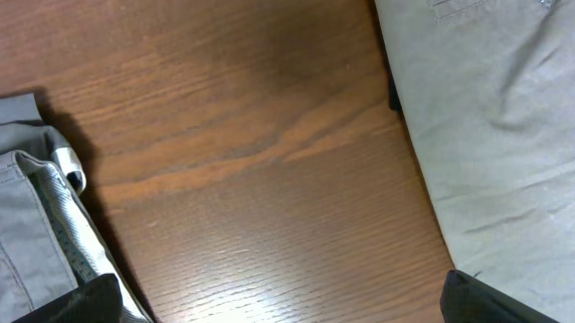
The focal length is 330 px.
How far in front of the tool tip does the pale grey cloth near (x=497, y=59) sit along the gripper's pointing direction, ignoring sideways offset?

About 17.1 cm.

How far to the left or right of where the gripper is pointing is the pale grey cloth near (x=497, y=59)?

Right 15.2 cm.

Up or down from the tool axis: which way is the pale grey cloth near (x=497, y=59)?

Up.

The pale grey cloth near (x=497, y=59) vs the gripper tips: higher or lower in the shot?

Higher.

